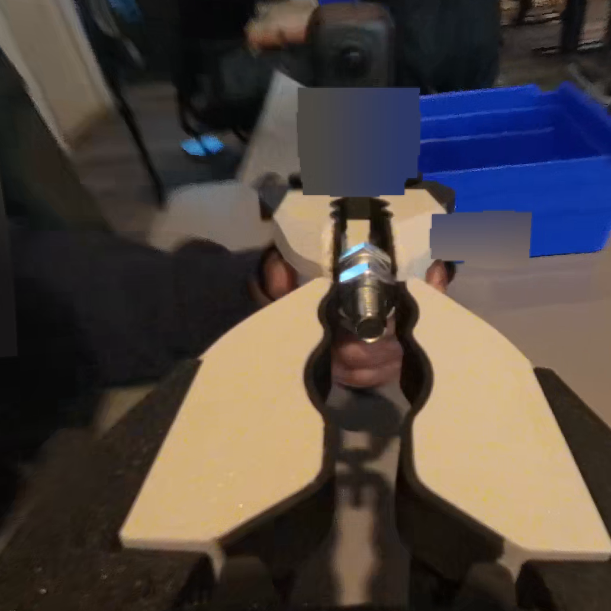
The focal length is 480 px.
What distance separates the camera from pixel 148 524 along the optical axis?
6.8 centimetres

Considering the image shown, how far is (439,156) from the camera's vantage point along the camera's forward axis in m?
0.58

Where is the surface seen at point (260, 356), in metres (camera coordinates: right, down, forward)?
(-0.008, 0.010, 0.098)

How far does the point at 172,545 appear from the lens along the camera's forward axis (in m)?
0.07

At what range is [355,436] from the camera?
0.32m

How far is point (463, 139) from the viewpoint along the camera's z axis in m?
0.56

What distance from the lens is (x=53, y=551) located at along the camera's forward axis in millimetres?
65

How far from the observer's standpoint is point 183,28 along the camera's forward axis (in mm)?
1892

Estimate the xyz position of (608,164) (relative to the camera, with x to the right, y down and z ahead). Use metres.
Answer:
(0.254, -0.116, 0.367)

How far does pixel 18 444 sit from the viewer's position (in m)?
0.36

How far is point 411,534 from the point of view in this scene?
2.89 inches

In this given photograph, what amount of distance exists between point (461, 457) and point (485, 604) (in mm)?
22

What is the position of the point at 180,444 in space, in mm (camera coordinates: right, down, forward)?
(-19, 22, 79)

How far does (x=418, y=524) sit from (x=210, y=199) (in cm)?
61.8
